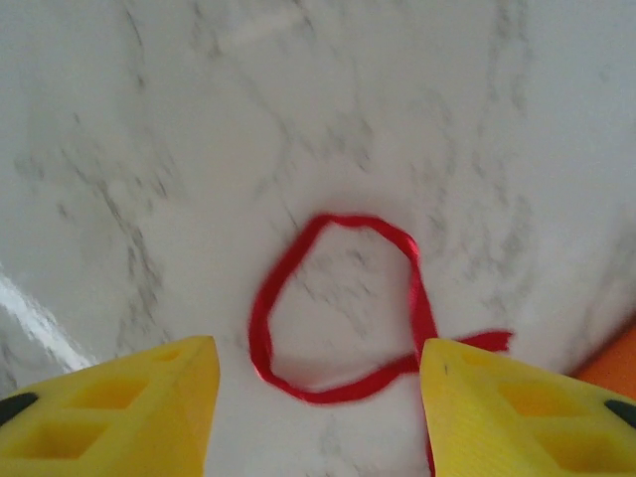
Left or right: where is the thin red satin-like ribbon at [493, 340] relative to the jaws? Right
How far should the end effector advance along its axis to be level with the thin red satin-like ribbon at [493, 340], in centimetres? 10.7 cm
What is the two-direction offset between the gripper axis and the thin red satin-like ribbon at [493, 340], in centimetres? 10.4 cm right, 9.8 cm down
